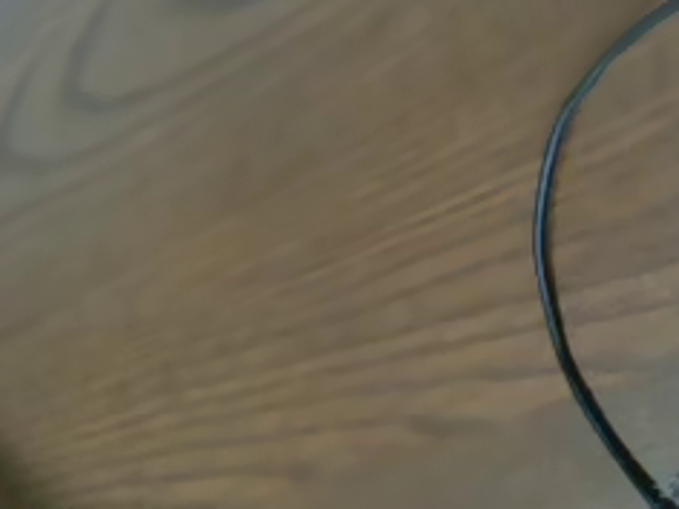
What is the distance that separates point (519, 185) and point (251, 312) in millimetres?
159

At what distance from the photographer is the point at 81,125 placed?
53.5 centimetres

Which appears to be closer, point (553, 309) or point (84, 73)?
point (553, 309)

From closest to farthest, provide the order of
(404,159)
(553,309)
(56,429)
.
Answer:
(553,309)
(404,159)
(56,429)

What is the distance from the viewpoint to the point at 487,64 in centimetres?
37.0

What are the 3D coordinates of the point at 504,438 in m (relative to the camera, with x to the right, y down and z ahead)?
(0.067, 0.075, 0.378)

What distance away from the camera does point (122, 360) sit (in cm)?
53.0

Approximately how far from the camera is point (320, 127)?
426 millimetres

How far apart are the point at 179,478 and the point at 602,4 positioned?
0.327 m

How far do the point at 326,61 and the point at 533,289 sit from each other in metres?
0.140

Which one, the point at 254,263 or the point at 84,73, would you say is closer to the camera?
the point at 254,263

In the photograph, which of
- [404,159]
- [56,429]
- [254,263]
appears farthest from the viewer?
[56,429]

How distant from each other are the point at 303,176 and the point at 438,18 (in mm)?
98

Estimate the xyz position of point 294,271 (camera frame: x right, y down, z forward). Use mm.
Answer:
(-21, 8, 442)

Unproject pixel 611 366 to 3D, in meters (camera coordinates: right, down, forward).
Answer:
(0.102, 0.042, 0.347)

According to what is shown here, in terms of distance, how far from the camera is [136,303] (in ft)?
1.701

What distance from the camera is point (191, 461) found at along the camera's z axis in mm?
499

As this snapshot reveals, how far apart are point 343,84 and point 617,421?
184 millimetres

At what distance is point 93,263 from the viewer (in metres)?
0.540

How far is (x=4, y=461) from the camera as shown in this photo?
24.39 inches

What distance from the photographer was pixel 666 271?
33.1 cm

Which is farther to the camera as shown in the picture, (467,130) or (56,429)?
(56,429)

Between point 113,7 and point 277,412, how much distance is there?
236mm
